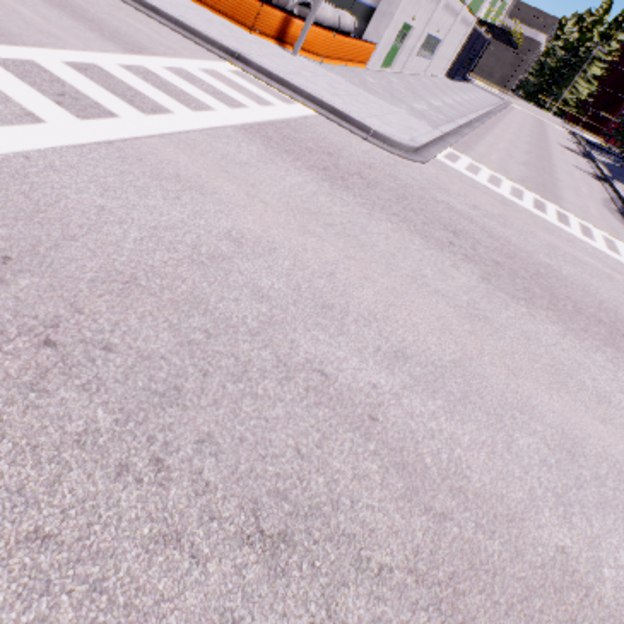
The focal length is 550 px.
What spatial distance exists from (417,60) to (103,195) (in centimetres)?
3495

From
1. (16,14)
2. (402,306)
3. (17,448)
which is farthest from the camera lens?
(16,14)

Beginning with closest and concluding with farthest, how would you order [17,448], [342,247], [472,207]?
[17,448], [342,247], [472,207]

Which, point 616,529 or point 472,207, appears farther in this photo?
point 472,207

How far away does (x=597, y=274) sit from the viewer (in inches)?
503

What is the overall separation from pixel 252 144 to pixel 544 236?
778 centimetres

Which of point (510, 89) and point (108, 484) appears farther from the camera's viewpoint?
point (510, 89)

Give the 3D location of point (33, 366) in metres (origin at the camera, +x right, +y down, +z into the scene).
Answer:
(-1.82, 0.35, 3.39)

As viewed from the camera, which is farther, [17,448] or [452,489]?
[452,489]

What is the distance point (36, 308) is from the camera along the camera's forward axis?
3775 mm

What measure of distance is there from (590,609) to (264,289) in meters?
3.49

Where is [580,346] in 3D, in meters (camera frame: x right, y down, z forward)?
(3.76, 0.42, 8.57)

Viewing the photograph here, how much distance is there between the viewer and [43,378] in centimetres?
336

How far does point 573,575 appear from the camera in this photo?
14.9ft

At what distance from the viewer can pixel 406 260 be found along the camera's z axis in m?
8.07

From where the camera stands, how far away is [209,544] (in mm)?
3137

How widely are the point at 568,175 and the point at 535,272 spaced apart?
61.0 ft

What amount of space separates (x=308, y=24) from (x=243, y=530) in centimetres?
1779

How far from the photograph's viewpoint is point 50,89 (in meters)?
6.96

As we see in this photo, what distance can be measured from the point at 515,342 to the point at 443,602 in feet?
14.6

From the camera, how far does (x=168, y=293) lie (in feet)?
15.4

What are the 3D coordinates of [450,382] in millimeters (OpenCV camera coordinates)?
(1348, 668, 5903)

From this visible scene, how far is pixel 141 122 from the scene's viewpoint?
757cm
